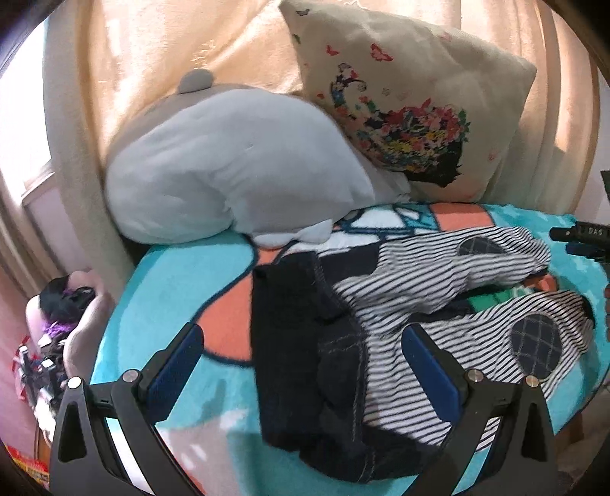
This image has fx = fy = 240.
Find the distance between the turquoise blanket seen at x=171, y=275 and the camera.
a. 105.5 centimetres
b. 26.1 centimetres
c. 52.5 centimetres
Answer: b
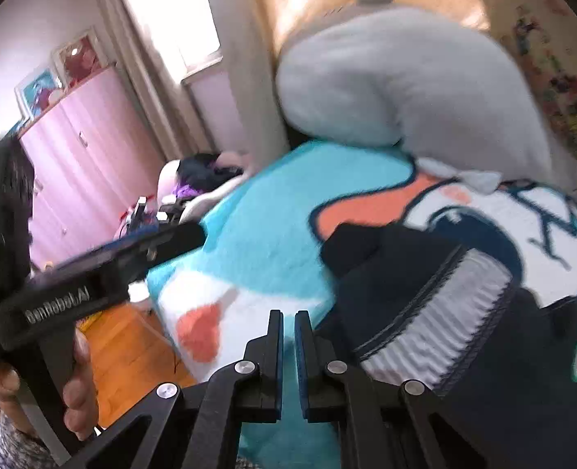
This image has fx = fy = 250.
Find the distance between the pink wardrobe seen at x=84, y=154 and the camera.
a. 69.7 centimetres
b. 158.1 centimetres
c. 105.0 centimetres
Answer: c
